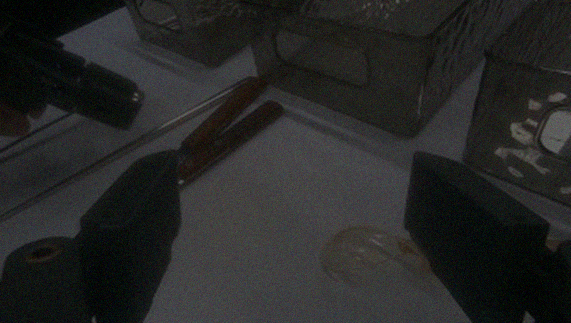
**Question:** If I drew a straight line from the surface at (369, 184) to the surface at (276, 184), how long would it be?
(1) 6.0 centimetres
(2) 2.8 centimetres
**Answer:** (1)

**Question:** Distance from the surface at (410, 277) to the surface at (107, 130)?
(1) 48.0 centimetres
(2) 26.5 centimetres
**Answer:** (2)

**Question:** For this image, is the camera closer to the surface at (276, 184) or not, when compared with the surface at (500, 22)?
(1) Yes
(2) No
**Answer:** (1)

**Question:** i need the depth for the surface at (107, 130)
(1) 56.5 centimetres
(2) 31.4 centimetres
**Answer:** (2)

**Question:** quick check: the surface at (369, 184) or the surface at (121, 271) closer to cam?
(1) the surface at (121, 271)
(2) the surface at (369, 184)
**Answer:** (1)

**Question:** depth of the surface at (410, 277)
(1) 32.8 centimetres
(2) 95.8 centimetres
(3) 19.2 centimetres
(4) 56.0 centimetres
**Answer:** (3)

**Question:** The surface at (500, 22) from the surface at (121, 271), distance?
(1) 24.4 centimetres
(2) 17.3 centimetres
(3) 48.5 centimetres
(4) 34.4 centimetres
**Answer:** (4)

